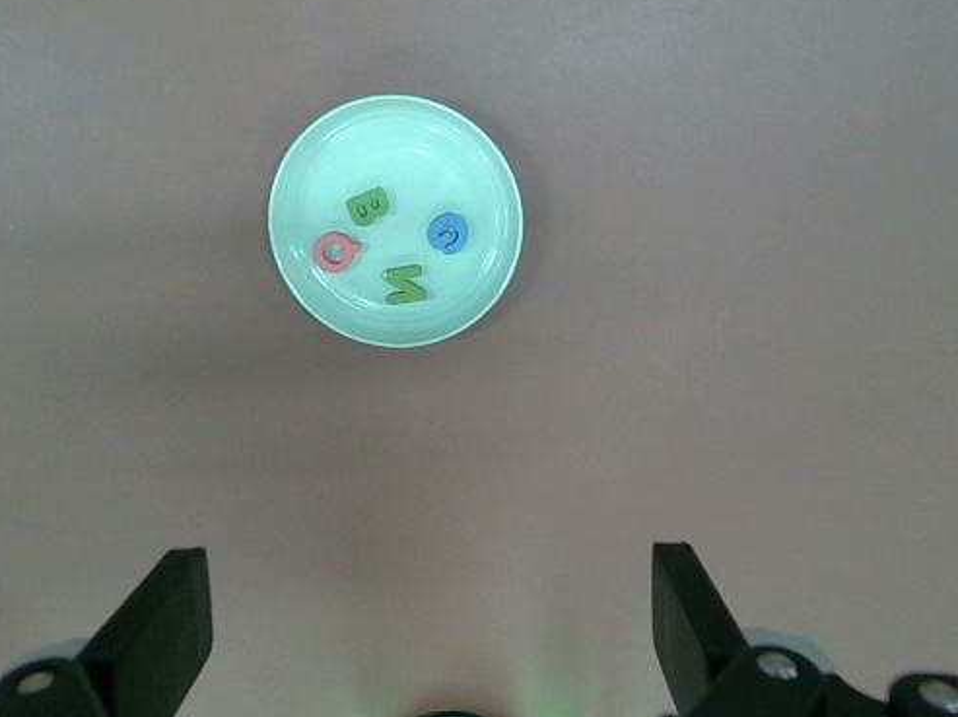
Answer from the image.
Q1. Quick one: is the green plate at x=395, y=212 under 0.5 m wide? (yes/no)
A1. yes

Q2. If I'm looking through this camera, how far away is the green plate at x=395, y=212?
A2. Maybe 0.606 m.

